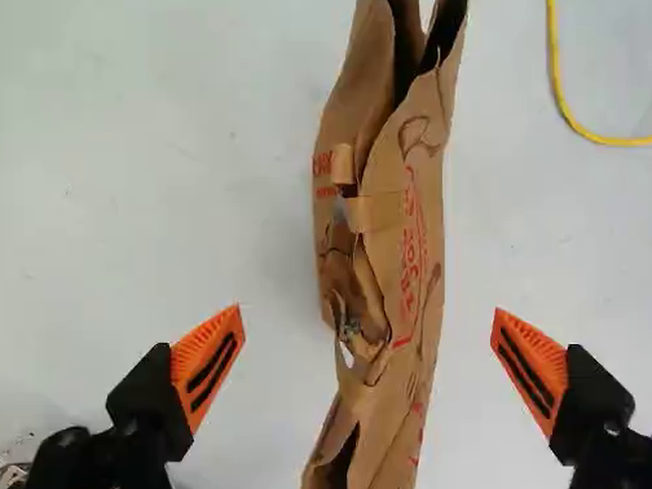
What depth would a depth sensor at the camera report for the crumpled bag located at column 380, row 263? approximately 0.178 m
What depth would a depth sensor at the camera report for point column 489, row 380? approximately 0.496 m
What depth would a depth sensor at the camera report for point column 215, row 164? approximately 0.478 m
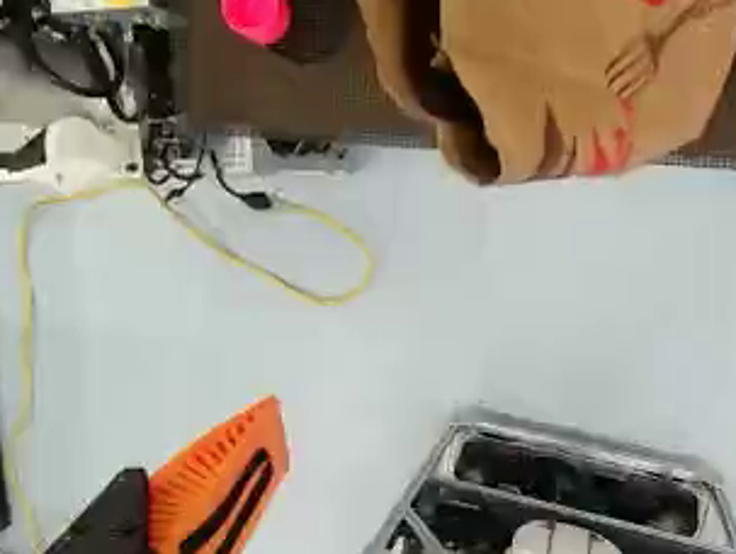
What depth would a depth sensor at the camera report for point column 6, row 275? approximately 1.608 m
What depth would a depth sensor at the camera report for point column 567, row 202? approximately 1.101 m
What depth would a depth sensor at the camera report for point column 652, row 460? approximately 1.109 m
